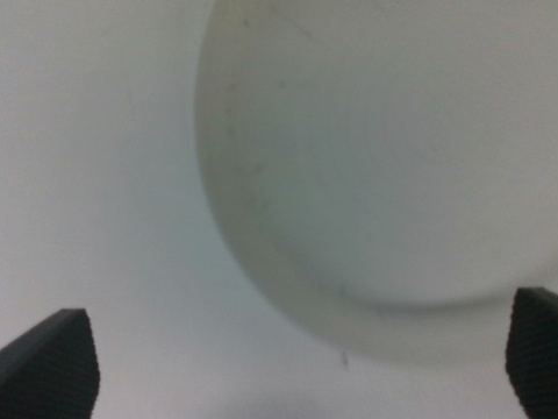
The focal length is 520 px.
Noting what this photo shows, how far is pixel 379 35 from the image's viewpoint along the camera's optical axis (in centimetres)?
18.7

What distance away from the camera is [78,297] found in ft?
0.679

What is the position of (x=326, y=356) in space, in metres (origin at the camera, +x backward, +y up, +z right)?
(-0.217, -0.061, 0.019)

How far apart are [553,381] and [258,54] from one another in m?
0.136

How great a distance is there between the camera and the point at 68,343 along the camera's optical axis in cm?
10.6

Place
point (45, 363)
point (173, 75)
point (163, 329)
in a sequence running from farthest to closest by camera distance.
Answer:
1. point (163, 329)
2. point (173, 75)
3. point (45, 363)

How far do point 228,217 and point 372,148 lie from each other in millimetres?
60

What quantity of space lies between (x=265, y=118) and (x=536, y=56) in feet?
0.332

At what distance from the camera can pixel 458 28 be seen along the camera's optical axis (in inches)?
7.41

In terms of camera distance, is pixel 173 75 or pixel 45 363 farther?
pixel 173 75

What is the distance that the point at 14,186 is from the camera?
196 mm

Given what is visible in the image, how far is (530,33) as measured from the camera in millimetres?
190

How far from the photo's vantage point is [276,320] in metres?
0.211

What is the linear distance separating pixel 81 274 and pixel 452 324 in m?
0.149

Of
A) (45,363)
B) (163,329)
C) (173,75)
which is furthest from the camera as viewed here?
(163,329)

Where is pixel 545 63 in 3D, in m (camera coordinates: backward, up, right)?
(-0.193, 0.053, 0.097)

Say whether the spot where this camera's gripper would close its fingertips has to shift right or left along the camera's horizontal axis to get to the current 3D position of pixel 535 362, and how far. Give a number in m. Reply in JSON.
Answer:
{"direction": "right", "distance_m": 0.047}

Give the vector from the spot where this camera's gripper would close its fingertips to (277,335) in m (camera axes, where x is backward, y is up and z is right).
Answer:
(-0.095, -0.022, -0.005)

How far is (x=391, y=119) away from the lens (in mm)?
193

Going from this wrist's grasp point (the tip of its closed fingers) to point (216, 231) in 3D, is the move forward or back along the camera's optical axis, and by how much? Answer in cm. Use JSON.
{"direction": "forward", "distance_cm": 8.3}

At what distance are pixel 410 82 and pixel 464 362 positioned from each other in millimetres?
117

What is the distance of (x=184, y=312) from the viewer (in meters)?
0.210

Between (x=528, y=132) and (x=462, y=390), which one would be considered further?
(x=462, y=390)

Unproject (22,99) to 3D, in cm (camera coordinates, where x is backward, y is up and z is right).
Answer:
(-18.9, 3.9, -9.1)

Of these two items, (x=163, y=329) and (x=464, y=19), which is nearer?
(x=464, y=19)

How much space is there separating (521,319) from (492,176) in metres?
0.102

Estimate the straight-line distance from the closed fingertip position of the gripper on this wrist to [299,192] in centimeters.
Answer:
8.8
